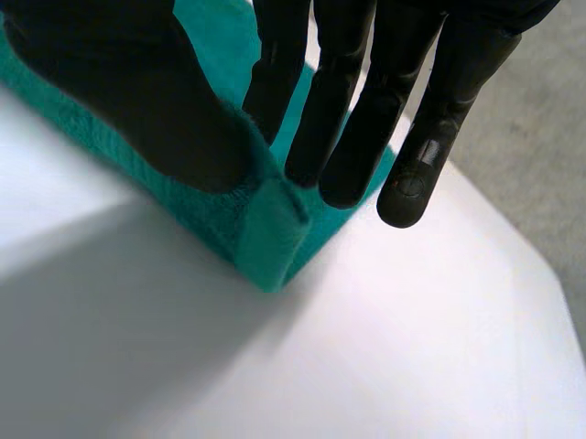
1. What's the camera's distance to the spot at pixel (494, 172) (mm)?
Depth: 615 mm.
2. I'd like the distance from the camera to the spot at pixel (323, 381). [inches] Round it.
Maybe 7 in.
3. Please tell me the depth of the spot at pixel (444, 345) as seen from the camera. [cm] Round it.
Roughly 26 cm from the viewpoint.
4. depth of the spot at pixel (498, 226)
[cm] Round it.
Approximately 56 cm.
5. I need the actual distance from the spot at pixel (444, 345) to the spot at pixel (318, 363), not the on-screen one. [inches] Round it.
Roughly 5 in.
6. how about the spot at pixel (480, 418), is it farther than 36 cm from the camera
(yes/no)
No
